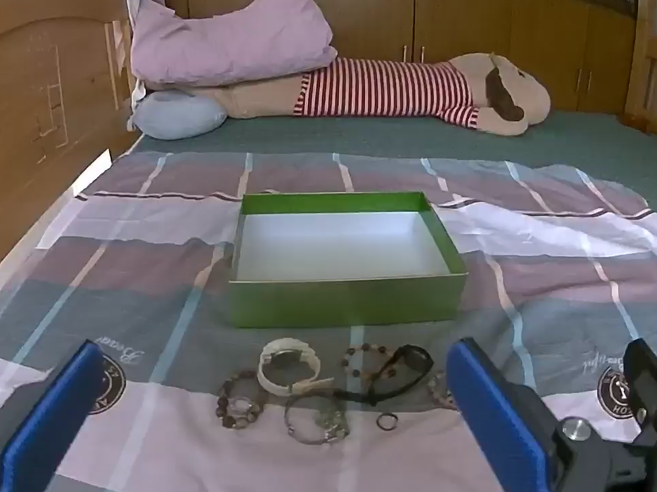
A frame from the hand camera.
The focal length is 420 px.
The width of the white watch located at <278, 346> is 6.6 cm.
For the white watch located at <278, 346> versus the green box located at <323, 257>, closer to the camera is the white watch.
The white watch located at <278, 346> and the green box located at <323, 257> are 19.9 cm apart.
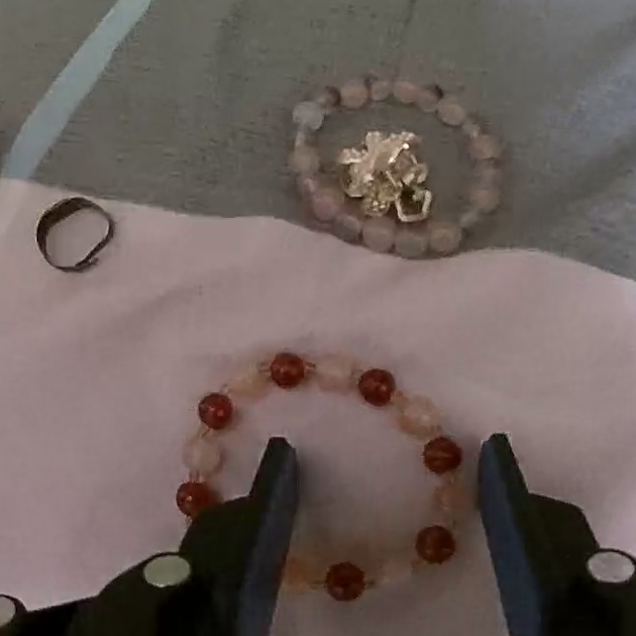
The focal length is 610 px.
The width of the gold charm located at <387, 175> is 2.1 cm.
